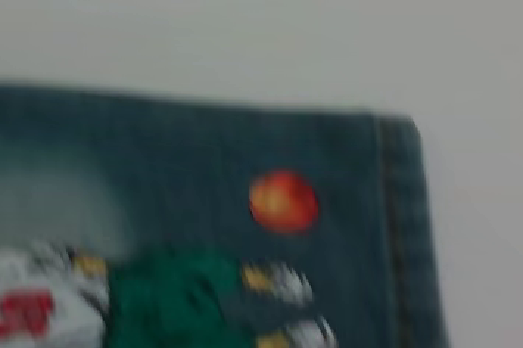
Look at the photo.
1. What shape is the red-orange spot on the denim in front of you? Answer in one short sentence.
It is round.
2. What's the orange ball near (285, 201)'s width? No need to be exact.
Roughly 0.03 m.
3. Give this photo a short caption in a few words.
Printed denim on a pale surface
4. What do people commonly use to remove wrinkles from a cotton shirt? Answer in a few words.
A hot iron
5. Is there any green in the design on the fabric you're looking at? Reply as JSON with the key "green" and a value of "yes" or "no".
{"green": "yes"}
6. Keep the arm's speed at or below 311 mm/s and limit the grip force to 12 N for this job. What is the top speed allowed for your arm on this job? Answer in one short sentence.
The arm's speed limit is 311 mm/s.
